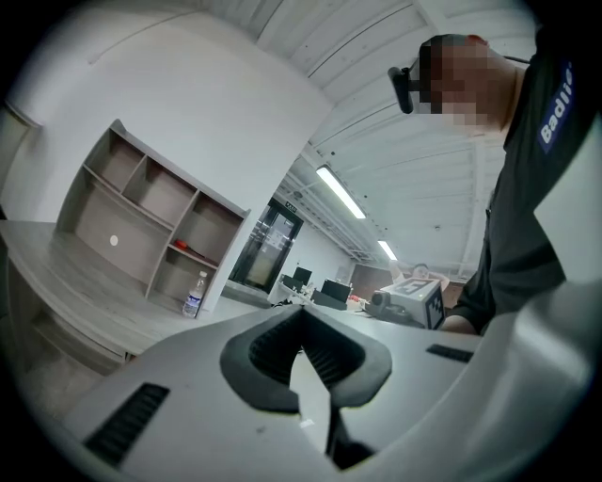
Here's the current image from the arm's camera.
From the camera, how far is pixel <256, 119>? It's roughly 75.2 cm from the lens.
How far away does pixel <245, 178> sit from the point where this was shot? Around 76.4 cm.
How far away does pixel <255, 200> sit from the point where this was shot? It's roughly 80.8 cm from the lens.
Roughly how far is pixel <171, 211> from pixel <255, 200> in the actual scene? Best guess: 45.6 cm.
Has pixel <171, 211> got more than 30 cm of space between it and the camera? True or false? true
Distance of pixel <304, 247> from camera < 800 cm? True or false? true
